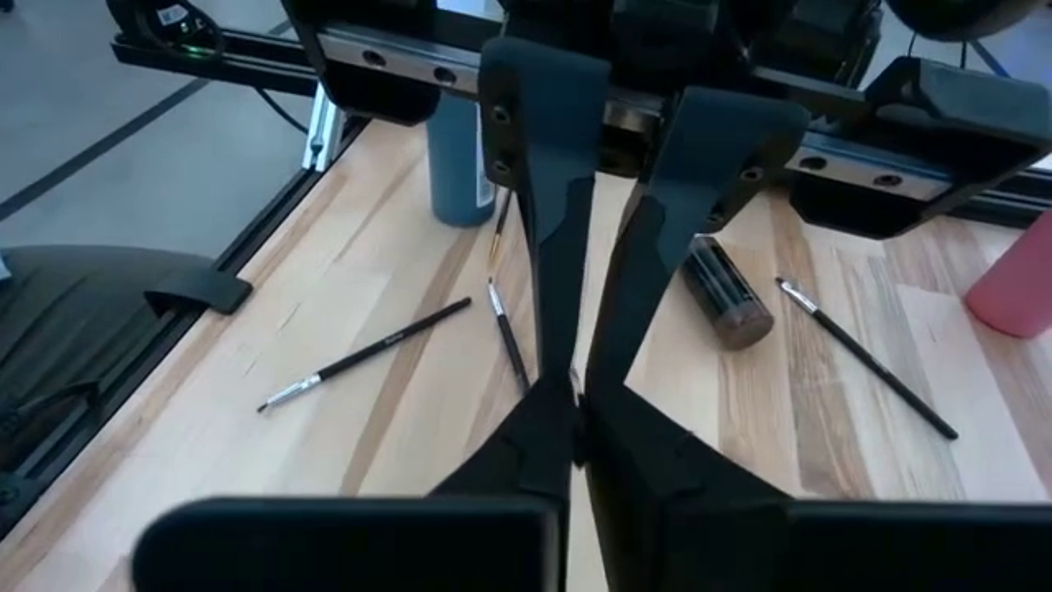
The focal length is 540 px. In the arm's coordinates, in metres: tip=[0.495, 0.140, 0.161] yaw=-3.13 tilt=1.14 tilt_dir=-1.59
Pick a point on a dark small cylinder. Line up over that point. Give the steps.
Dark small cylinder: pixel (720, 290)
Where the gripper would land: below the image
Offset right in the image ≈ 0.120 m
Offset up in the image ≈ 0.178 m
Image right, in the arm's axes = (cos(yaw), sin(yaw)) = (cos(-3.13), sin(-3.13)) = (-1.000, -0.012)
Image up, in the arm's axes = (-sin(yaw), cos(yaw)) = (0.012, -1.000)
Move = offset right × image right + offset up × image up = 0.120 × (-1.000, -0.012) + 0.178 × (0.012, -1.000) = (-0.118, -0.179) m
New position = tip + move = (0.495, 0.140) + (-0.118, -0.179) = (0.377, -0.039) m
Distance to move = √((-0.118)² + (-0.179)²) = 0.214 m
Lined up before moving (within 0.02 m)? 0.214 ≥ 0.02, so no
